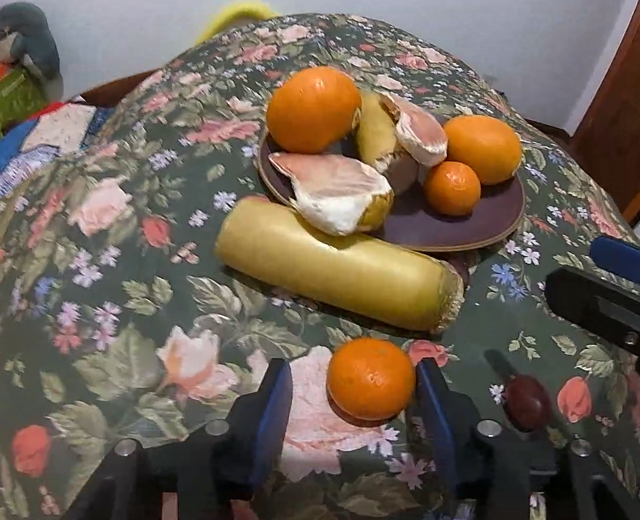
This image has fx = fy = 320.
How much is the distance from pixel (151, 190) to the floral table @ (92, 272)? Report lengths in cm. 6.7
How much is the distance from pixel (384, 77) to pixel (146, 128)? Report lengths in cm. 32.6
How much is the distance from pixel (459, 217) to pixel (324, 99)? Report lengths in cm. 11.4
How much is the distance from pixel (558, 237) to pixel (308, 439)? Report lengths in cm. 22.2
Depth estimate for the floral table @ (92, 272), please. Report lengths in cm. 14.3
